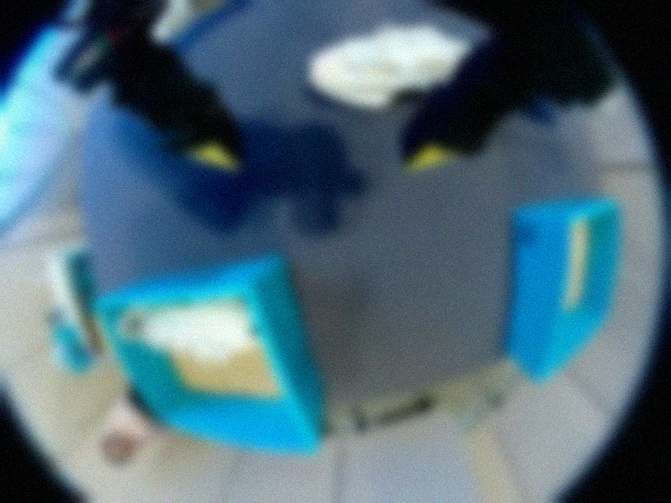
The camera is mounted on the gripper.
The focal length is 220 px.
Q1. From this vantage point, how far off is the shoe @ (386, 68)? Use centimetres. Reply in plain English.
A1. About 19.9 cm from the camera.

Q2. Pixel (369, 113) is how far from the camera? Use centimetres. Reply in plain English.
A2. Roughly 28.3 cm.

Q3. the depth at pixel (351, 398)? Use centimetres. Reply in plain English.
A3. Close to 36.4 cm.

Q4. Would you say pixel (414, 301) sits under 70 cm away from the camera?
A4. Yes.

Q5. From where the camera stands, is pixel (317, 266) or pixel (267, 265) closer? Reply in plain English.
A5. Pixel (267, 265), I think.

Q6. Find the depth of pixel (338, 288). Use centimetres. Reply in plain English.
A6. Looks like 32.9 cm.

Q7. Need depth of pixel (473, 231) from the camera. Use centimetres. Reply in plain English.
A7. 29.5 cm from the camera.

